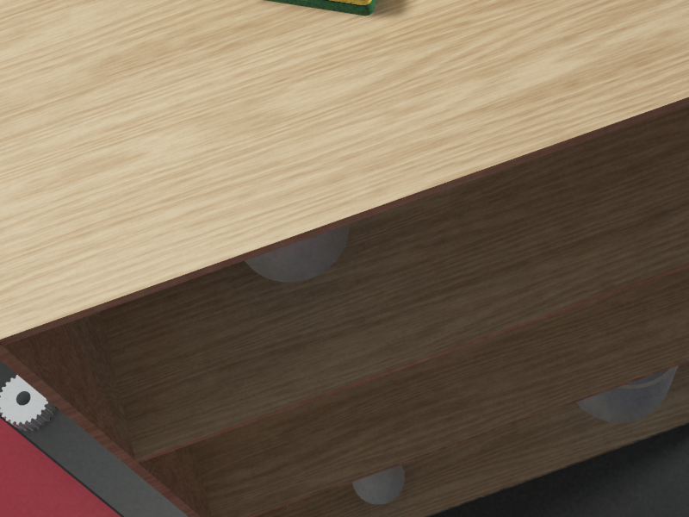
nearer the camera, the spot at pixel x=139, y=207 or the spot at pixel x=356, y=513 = the spot at pixel x=139, y=207
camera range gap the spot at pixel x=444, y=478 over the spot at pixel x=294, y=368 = 0.317 m
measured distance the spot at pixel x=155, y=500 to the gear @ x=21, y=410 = 0.144 m
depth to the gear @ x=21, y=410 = 0.964 m
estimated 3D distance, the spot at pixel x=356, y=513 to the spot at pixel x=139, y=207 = 0.525 m
